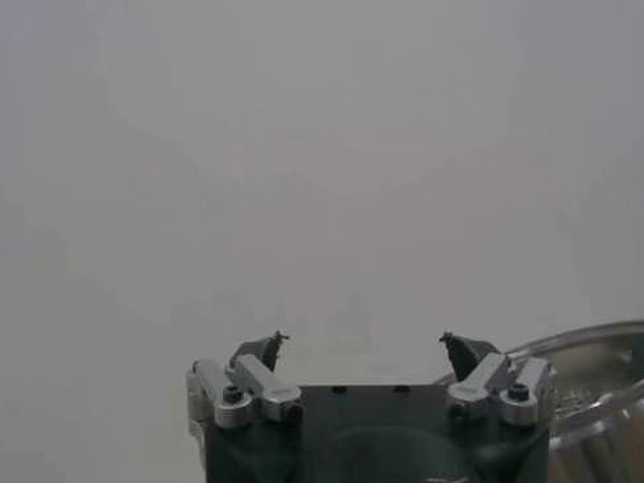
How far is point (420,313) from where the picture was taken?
Approximately 738 mm.
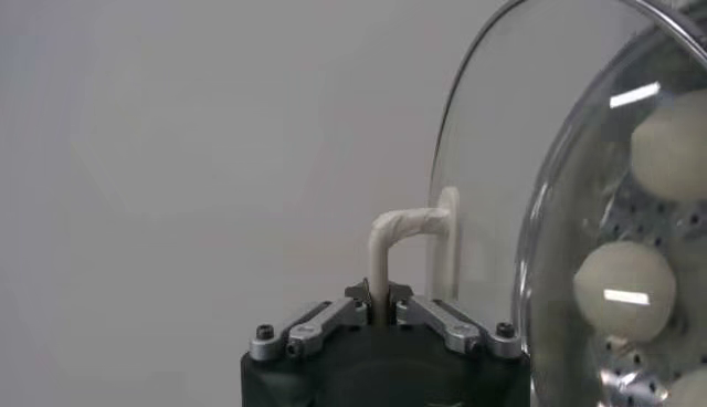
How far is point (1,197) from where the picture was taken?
Approximately 521 mm.
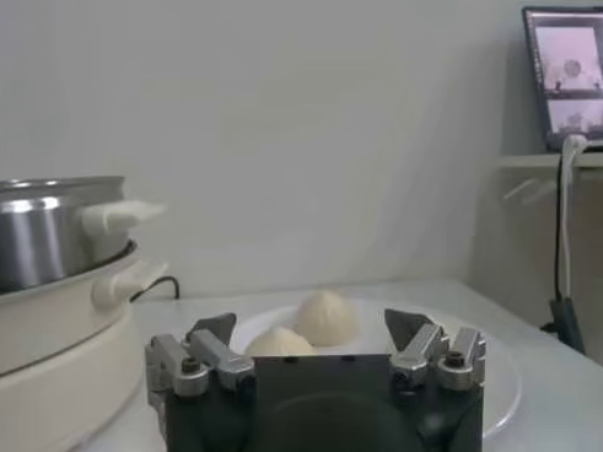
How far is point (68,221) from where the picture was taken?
Approximately 311 mm.
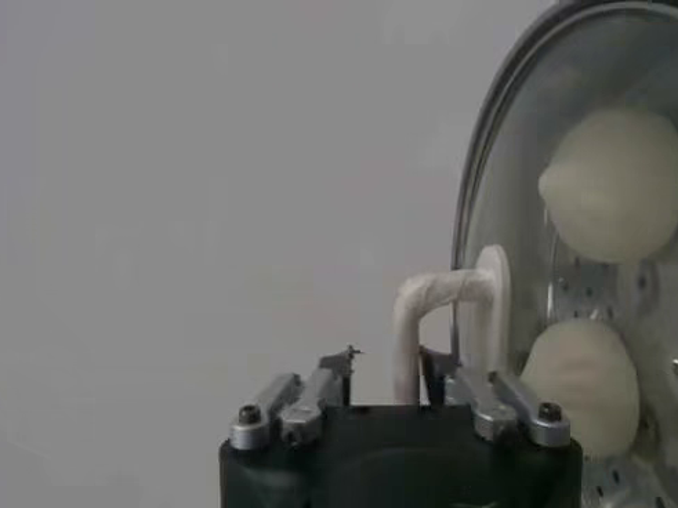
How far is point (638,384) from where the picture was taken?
Approximately 220 mm.
